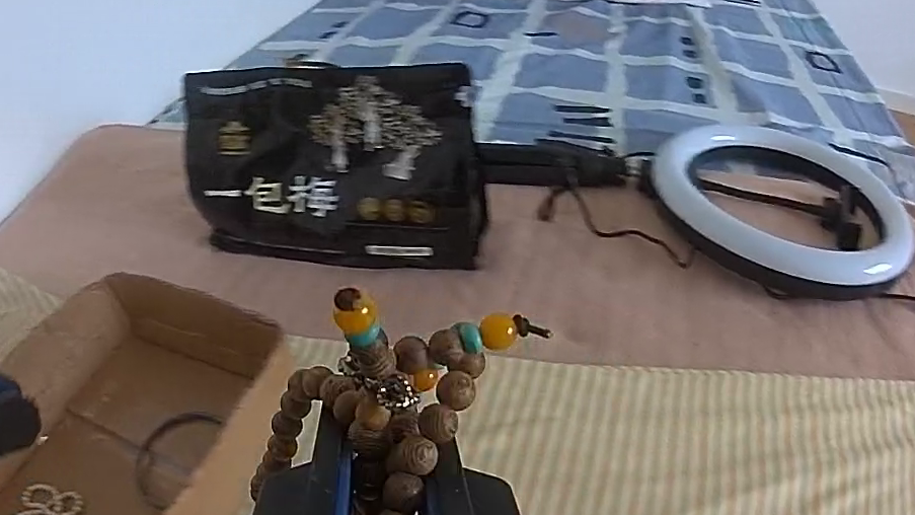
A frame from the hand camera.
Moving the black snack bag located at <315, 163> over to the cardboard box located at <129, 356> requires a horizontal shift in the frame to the left.
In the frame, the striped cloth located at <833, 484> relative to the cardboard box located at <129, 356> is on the right.
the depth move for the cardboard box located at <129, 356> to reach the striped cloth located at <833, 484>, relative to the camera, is closer
